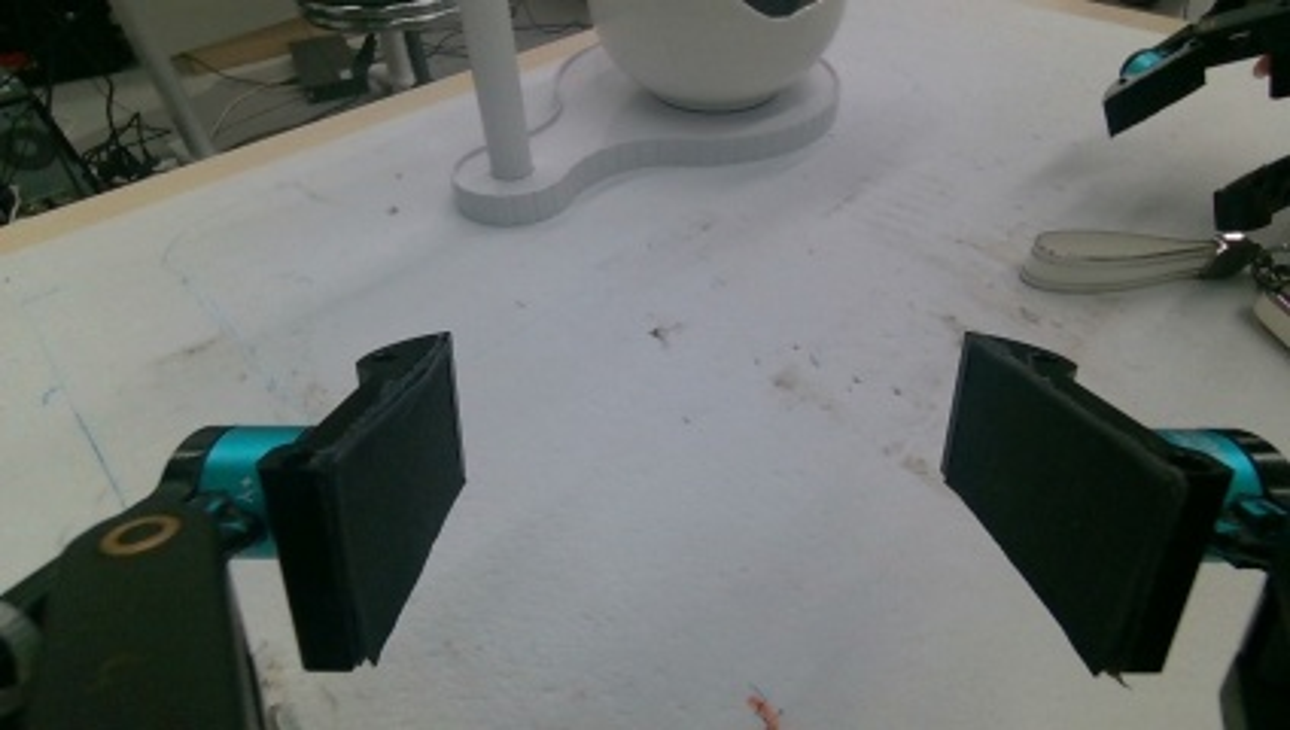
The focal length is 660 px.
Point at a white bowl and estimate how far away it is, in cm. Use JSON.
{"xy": [713, 53], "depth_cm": 31.6}
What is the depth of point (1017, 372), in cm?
9.1
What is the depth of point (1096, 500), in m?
0.076
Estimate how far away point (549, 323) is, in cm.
26.0
